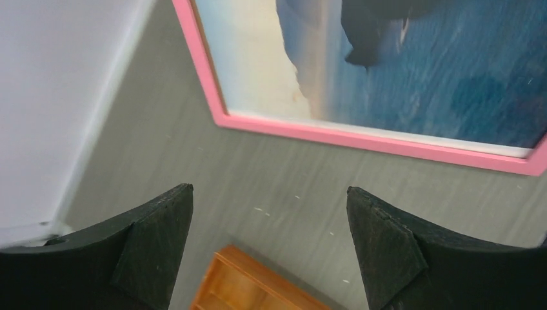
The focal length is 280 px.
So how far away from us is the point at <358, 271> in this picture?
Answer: It's 39.3 cm away.
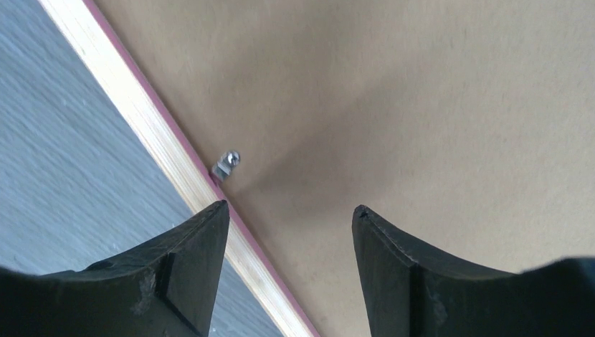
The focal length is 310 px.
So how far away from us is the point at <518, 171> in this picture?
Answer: It's 18.1 cm away.
